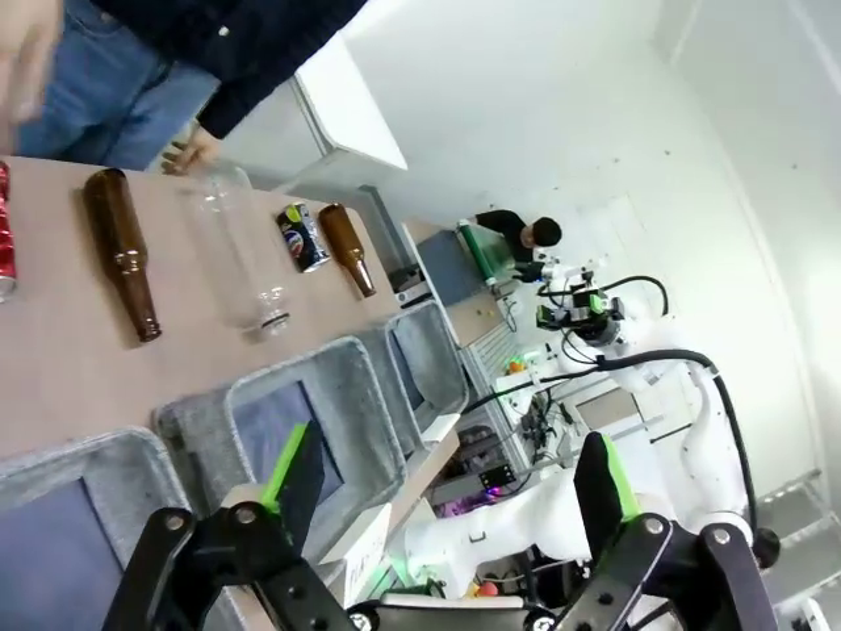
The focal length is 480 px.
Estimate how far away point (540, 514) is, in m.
0.787
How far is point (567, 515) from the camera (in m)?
0.756
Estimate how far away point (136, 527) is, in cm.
33.0
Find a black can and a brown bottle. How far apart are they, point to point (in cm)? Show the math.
Black can: pixel (298, 230), depth ≈ 76.4 cm
Brown bottle: pixel (114, 226), depth ≈ 41.4 cm
Offset in the image plane ≈ 12.9 cm
Depth offset = 76.4 - 41.4 = 35.0 cm
Total distance = √(offset in the image plane² + depth offset²) = √(12.9² + 35.0²) = 37.3 cm
